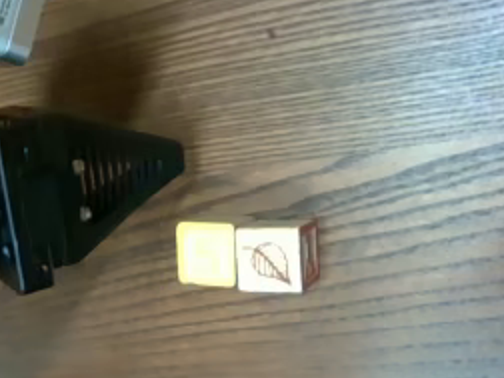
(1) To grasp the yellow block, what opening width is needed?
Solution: Around 2.8 centimeters
